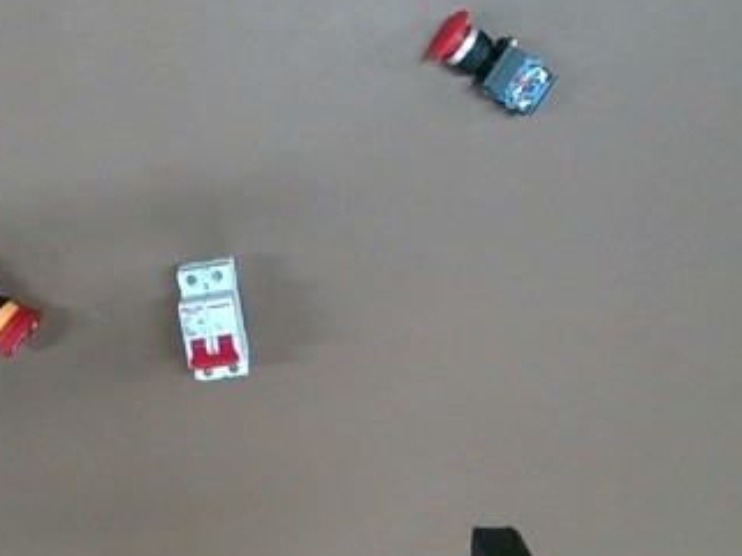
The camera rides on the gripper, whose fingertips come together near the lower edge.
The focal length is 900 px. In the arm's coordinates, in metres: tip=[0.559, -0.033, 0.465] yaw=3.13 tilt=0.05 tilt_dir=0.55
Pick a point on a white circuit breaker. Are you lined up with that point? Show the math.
White circuit breaker: at (212, 330)
Where the gripper would land: (271, 210)
Gap right in the picture ≈ -0.036 m
Gap up in the picture ≈ -0.068 m
Picture right, in the arm's axes = (cos(yaw), sin(yaw)) = (cos(3.13), sin(3.13)) = (-1.000, 0.012)
Picture up, in the arm's axes = (-sin(yaw), cos(yaw)) = (-0.012, -1.000)
Move = gap right · picture right + gap up · picture up = -0.036 · (-1.000, 0.012) + (-0.068) · (-0.012, -1.000) = (0.037, 0.068) m
Target = tip + move = (0.559, -0.033) + (0.037, 0.068) = (0.596, 0.035) m
Length of the move = √(0.037² + 0.068²) = 0.077 m
Lined up (within 0.02 m)? 0.077 ≥ 0.02, so no
